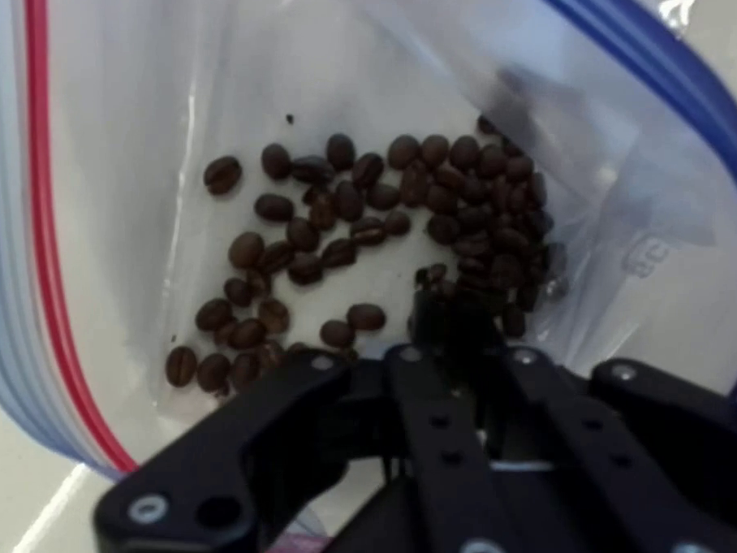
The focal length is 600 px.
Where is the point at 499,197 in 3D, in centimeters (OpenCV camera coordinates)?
(3.8, -2.3, 17.8)

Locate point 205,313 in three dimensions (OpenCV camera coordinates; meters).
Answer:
(-0.044, 0.010, 0.160)

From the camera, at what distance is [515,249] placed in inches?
7.09

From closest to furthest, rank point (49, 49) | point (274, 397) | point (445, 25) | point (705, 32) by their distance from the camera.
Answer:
1. point (274, 397)
2. point (49, 49)
3. point (445, 25)
4. point (705, 32)

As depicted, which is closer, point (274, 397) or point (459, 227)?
point (274, 397)

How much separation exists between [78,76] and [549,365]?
131 millimetres

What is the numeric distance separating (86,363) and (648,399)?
0.438ft

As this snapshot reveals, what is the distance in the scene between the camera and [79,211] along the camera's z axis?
0.489 ft

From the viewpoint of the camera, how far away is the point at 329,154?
0.17 metres

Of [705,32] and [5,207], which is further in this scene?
[705,32]

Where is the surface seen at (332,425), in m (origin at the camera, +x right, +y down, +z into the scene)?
(-0.007, 0.029, 0.115)

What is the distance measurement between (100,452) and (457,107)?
14.0cm

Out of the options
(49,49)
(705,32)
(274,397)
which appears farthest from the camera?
(705,32)

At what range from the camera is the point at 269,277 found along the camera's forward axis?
16.5 centimetres

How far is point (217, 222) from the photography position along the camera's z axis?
0.524 ft

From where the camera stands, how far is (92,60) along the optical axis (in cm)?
14.5

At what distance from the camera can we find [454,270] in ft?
0.60

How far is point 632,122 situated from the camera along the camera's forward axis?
0.622ft

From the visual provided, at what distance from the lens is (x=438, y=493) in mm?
80

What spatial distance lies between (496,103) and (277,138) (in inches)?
2.61

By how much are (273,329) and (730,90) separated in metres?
0.16

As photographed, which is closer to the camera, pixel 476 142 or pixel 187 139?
pixel 187 139

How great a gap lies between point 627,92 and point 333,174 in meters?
0.10
